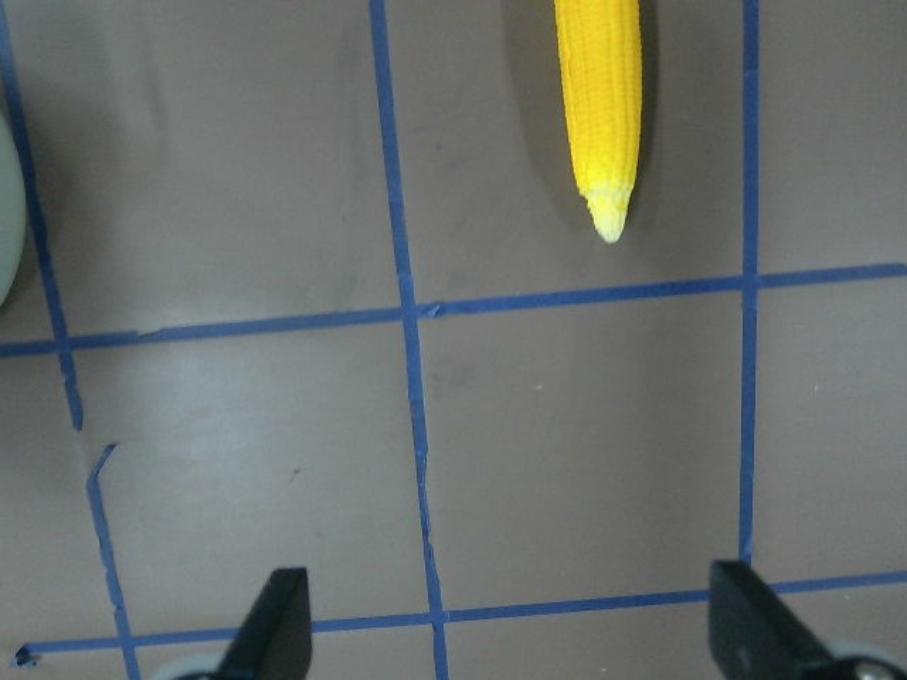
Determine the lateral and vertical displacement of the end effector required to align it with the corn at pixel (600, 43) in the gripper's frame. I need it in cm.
6.9 to the right and 20.8 up
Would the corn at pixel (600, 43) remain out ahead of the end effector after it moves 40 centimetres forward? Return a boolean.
False
